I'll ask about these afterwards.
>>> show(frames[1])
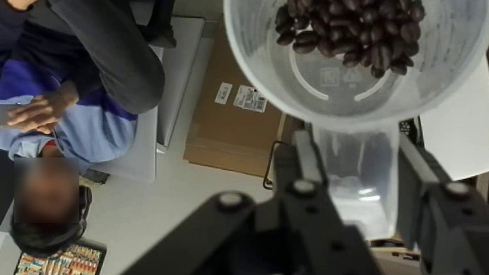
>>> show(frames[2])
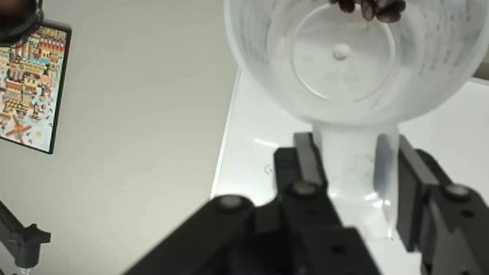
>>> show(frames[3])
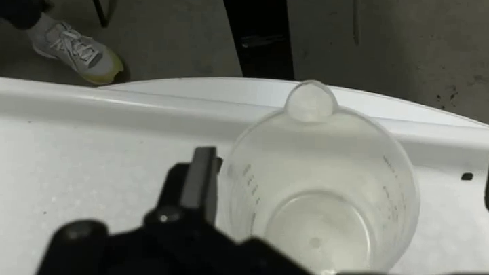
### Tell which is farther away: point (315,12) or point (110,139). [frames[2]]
Point (110,139)

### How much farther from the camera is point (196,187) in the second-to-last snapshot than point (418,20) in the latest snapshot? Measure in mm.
1362 millimetres

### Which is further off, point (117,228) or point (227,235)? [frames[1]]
Point (117,228)

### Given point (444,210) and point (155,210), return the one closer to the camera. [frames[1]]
Point (444,210)

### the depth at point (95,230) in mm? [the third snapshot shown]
Around 111 millimetres

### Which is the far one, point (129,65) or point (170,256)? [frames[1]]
Point (129,65)

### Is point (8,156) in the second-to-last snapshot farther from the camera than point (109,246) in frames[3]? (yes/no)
Yes

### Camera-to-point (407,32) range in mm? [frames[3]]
Around 1215 millimetres

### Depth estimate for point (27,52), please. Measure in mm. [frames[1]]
Around 1255 millimetres

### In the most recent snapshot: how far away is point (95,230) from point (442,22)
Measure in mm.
Around 1259 millimetres

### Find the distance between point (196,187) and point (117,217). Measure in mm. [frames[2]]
Around 478 millimetres

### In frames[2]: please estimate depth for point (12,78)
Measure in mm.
Around 2654 millimetres

